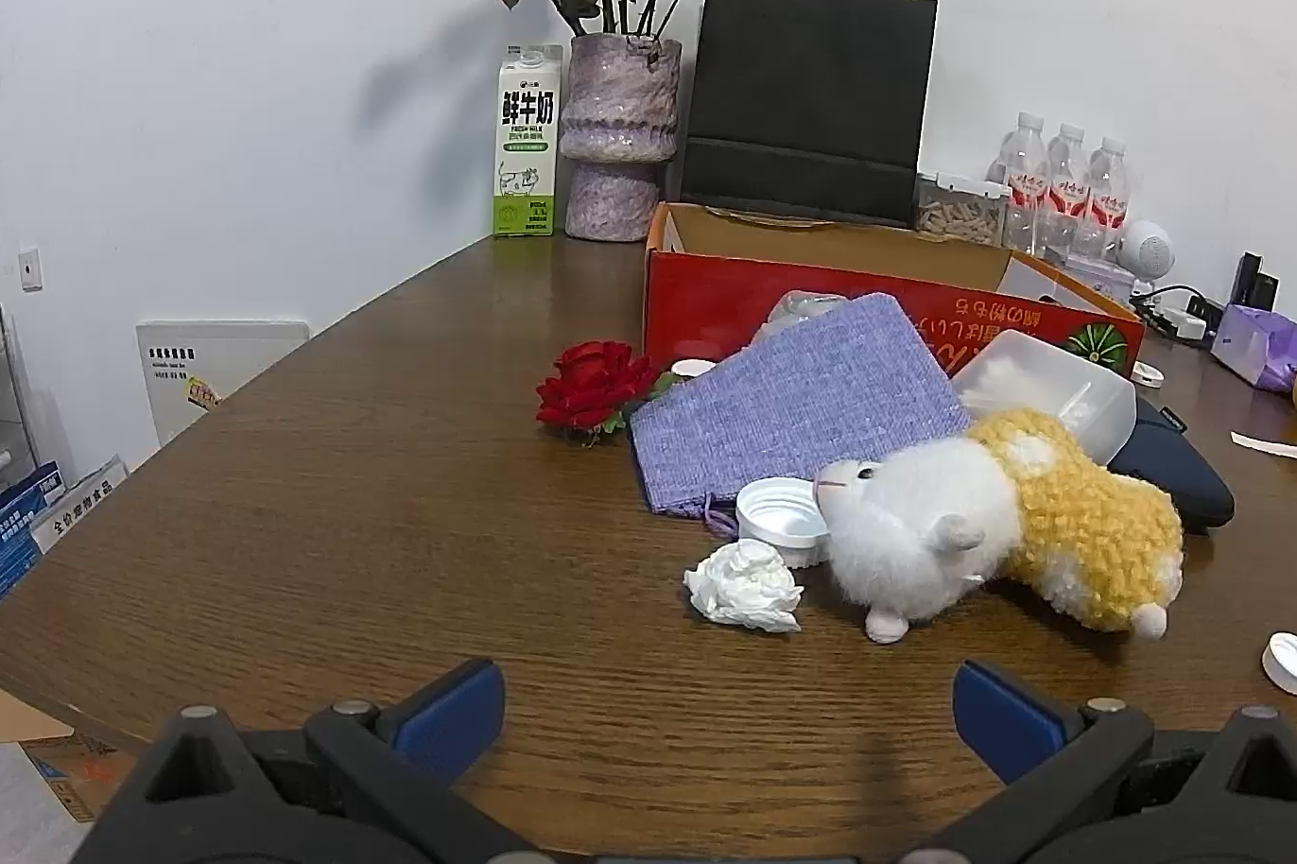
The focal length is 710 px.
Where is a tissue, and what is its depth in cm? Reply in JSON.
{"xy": [743, 584], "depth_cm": 22.2}
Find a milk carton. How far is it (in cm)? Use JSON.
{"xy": [533, 68], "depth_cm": 67.2}
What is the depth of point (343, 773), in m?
0.07
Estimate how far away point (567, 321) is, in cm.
48.5
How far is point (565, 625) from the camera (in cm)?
22.0
